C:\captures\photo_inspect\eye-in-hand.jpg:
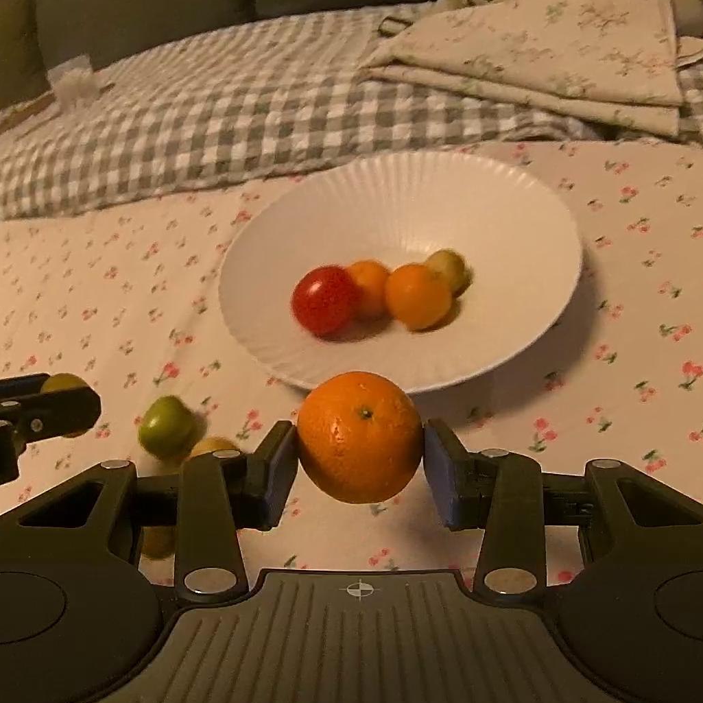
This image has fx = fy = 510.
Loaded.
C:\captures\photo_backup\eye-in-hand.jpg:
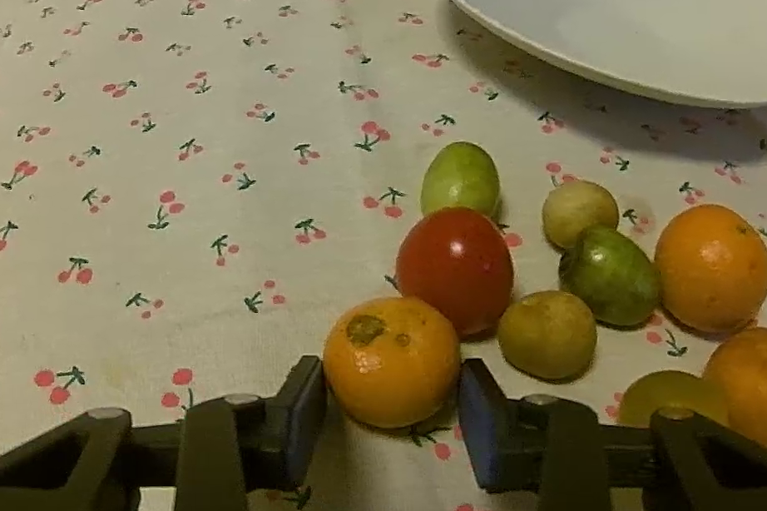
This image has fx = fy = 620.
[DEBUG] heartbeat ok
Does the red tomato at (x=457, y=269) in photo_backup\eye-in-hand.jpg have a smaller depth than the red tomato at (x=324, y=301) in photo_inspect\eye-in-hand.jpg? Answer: yes
